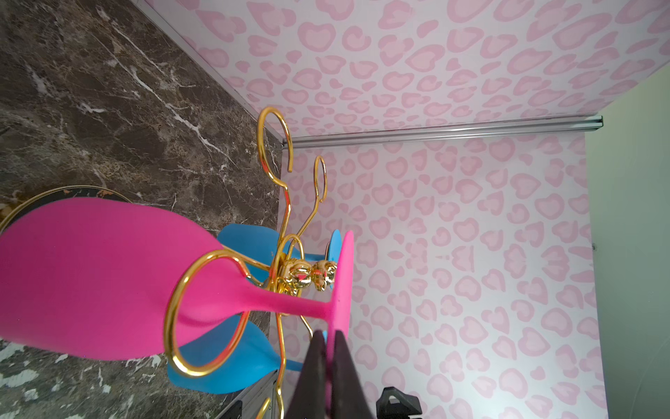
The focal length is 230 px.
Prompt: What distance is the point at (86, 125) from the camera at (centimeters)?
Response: 30 cm, roughly.

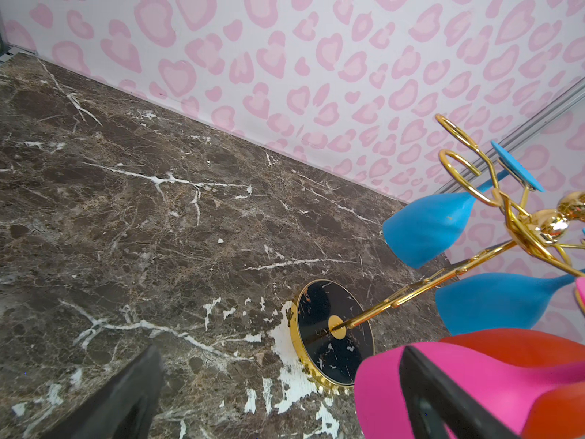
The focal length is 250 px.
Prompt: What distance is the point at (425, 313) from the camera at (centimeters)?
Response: 58 cm, roughly.

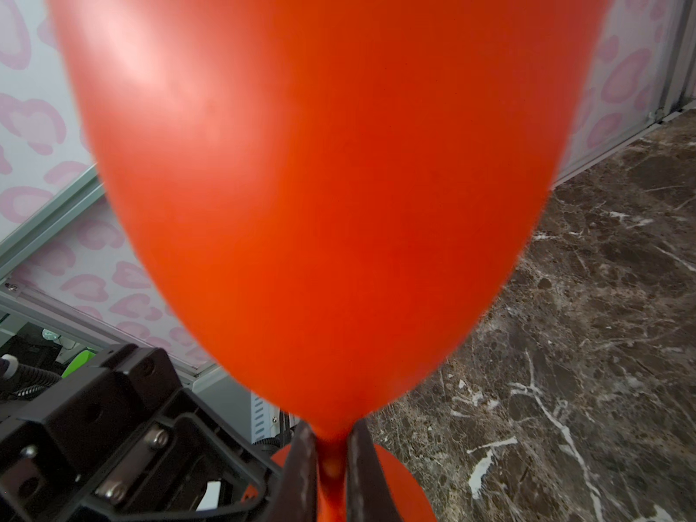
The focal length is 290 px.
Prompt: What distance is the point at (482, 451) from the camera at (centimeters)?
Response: 35 cm, roughly.

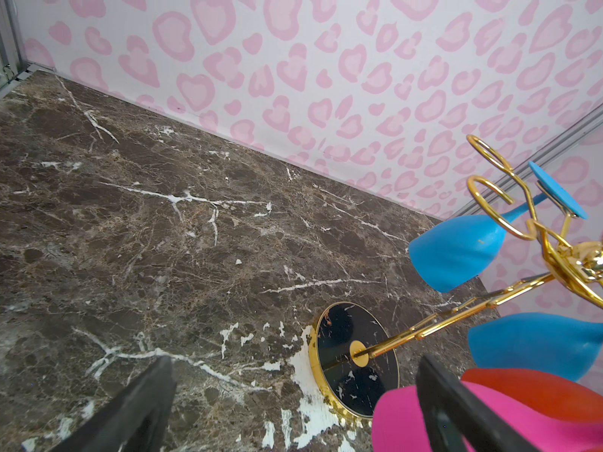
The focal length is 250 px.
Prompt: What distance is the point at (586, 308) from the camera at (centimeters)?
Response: 63 cm, roughly.

